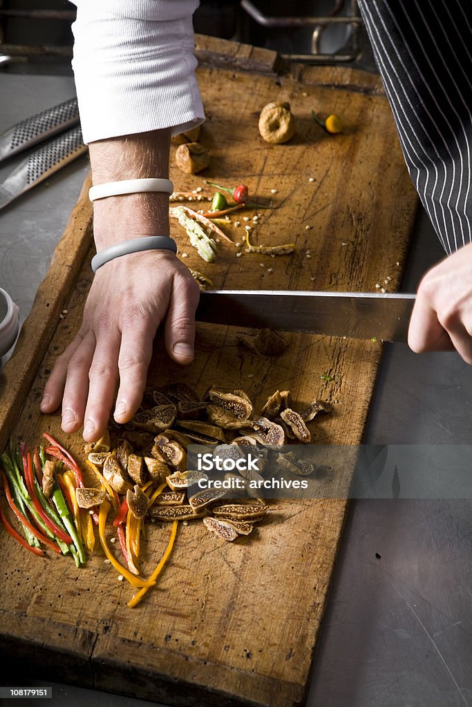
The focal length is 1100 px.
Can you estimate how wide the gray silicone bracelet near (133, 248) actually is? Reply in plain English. 1.2 centimetres, roughly.
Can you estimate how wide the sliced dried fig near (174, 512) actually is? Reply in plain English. 1.2 centimetres, roughly.
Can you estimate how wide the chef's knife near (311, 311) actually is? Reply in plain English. 3.8 centimetres, roughly.
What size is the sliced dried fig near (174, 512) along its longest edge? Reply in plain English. Somewhere around 4.6 centimetres.
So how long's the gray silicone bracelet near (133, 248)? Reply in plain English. It's about 7.9 centimetres long.
